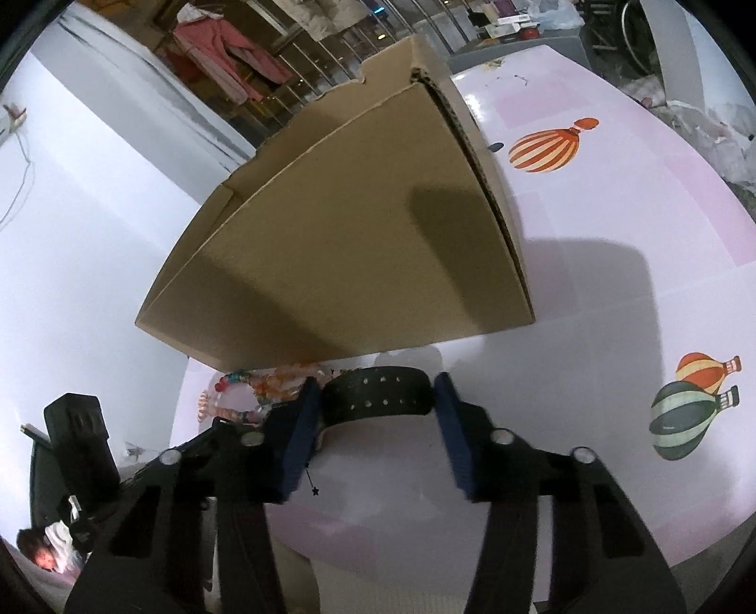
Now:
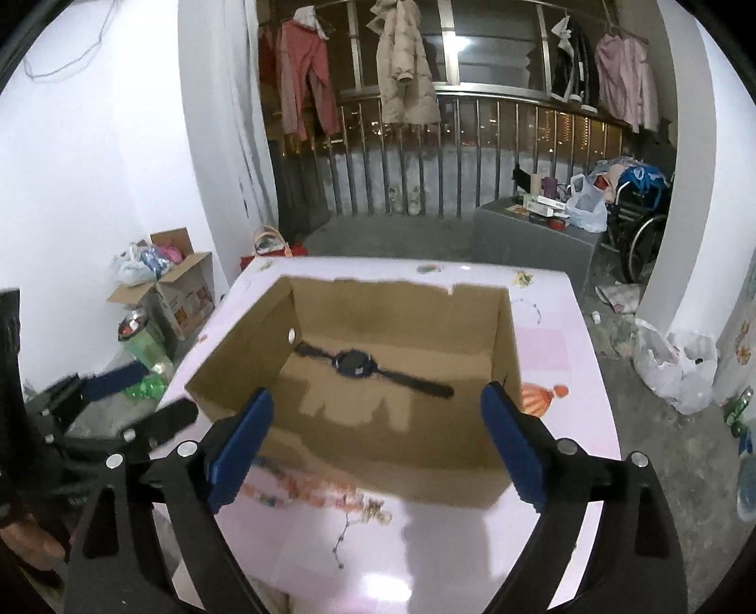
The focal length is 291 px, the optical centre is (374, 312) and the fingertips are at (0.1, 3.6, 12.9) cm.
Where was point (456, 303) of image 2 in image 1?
[375, 84]
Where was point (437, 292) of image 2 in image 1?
[347, 85]
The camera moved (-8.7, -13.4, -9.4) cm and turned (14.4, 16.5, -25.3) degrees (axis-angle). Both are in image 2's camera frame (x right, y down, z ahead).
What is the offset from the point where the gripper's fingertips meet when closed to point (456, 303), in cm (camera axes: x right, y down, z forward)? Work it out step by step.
Match in image 1: (375, 84)
Lens distortion: too large to triangulate
Depth ≈ 35.0 cm
Right of the camera ≈ 10.1 cm
Down from the camera ≈ -1.1 cm
Offset = (right, down, depth) - fingertips = (10.1, -1.1, 35.0) - (0.1, 3.6, 12.9) = (10.0, -4.7, 22.1) cm
Would closing now pinch that exact spot? no
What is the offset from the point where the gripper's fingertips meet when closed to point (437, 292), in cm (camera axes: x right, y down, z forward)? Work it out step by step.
Match in image 1: (347, 85)
Lens distortion: too large to triangulate
Depth ≈ 34.9 cm
Right of the camera ≈ 7.7 cm
Down from the camera ≈ -2.5 cm
Offset = (right, down, depth) - fingertips = (7.7, -2.5, 34.9) - (0.1, 3.6, 12.9) = (7.6, -6.1, 22.0) cm
Would closing now pinch that exact spot? no
